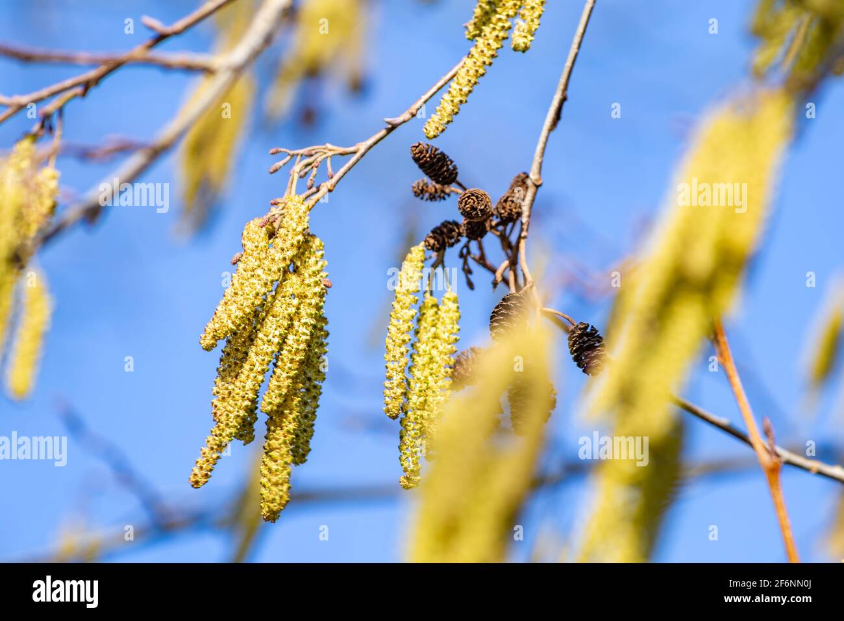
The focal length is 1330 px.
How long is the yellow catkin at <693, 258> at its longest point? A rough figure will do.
6 centimetres

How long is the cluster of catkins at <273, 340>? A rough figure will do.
9 centimetres

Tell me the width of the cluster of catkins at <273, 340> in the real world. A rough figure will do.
3 centimetres

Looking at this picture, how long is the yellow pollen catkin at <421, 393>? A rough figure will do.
5 centimetres

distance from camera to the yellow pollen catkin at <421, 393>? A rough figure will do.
35 centimetres

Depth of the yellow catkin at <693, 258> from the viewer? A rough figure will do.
23 centimetres

